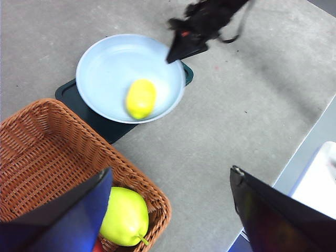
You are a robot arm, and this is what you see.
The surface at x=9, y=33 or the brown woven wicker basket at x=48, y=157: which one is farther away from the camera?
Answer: the surface at x=9, y=33
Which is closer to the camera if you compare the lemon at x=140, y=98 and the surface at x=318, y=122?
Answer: the lemon at x=140, y=98
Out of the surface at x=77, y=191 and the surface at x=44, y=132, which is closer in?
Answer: the surface at x=77, y=191
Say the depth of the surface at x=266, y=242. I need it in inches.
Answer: 3.7 inches
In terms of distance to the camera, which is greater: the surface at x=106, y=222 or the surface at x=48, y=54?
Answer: the surface at x=48, y=54
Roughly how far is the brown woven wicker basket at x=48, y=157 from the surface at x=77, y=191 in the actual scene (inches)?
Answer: 13.9 inches
